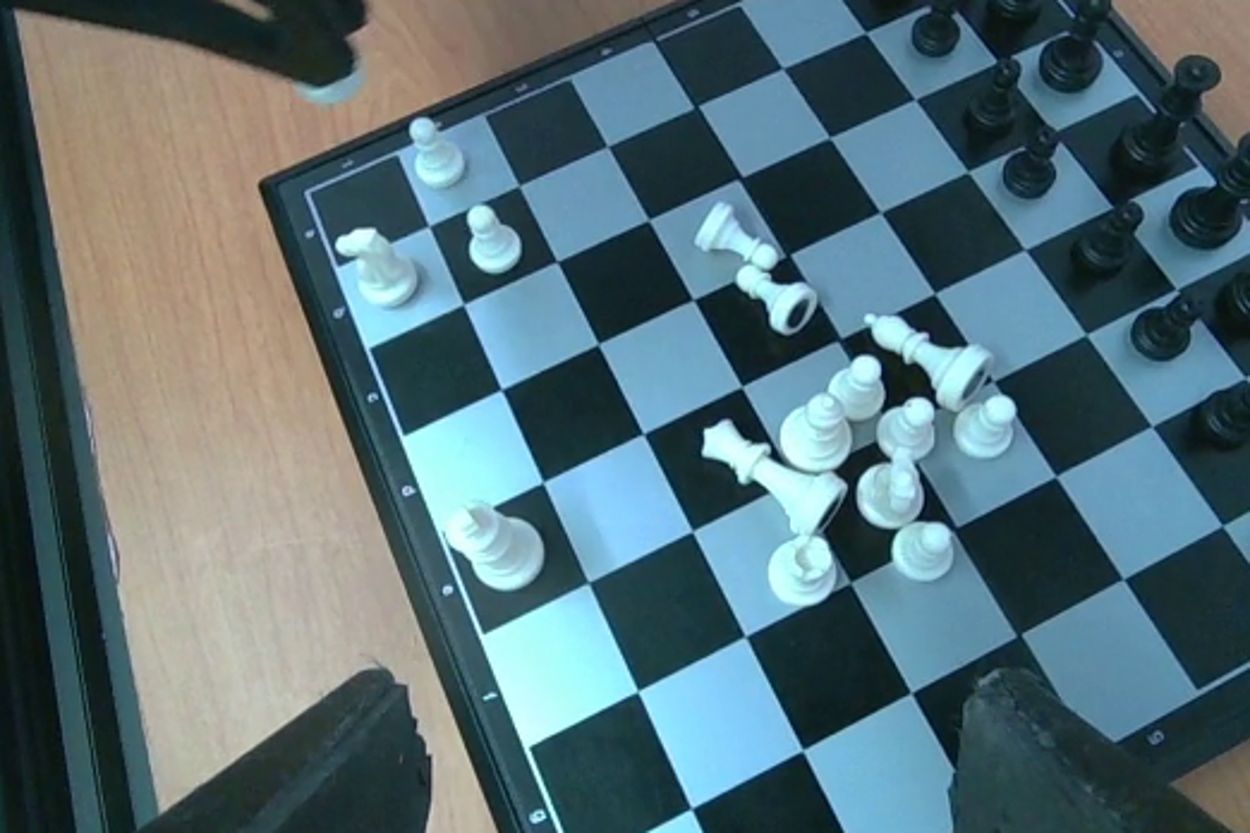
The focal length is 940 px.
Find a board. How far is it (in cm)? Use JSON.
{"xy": [714, 762], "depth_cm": 23.7}
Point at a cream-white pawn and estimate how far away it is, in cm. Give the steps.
Pixel: (384, 276)
Edges: (344, 235), (407, 298)
Apparent size = √((407 - 344)² + (298 - 235)²) = 89 px
Actual size ≈ 2.6 cm
Depth = focal length · actual size / apparent size = 940 · 2.6 / 89 = 27.5 cm
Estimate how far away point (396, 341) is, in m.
0.286
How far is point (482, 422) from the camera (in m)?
0.274
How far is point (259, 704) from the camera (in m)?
0.266
